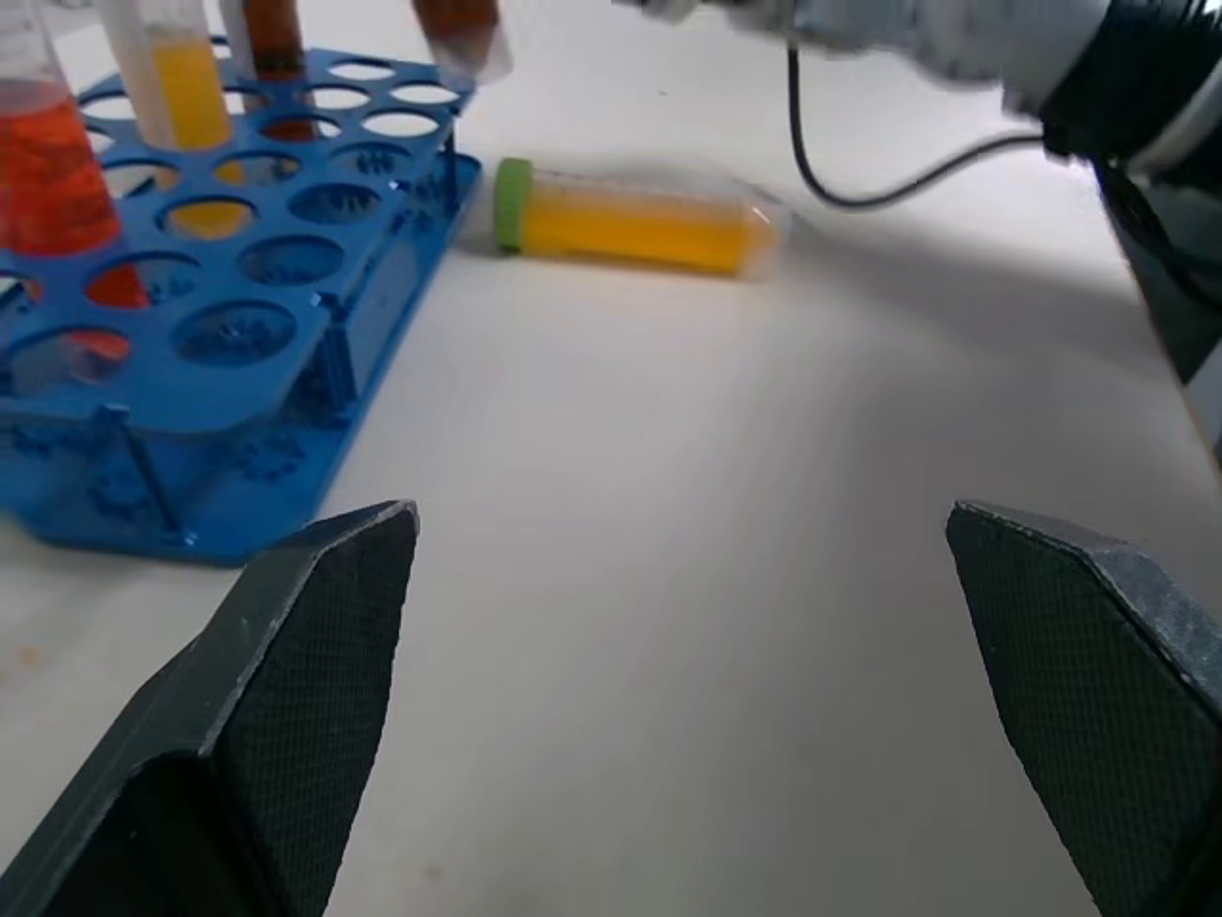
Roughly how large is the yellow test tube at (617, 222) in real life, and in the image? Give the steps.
Actual span ~ 11.4 cm
Opposite edges: (494, 201), (775, 249)
Span in pixels = sqrt((775 - 494)**2 + (249 - 201)**2) = 285 px
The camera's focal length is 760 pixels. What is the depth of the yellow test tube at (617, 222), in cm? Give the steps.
Depth = focal length * actual span / span in pixels = 760 * 11.4 / 285 = 30.4 cm
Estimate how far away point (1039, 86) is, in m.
0.283
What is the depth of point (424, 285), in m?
0.278
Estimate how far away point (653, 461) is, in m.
0.226
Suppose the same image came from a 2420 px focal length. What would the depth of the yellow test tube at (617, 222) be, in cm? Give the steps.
Depth = focal length * actual span / span in pixels = 2420 * 11.4 / 285 = 96.8 cm
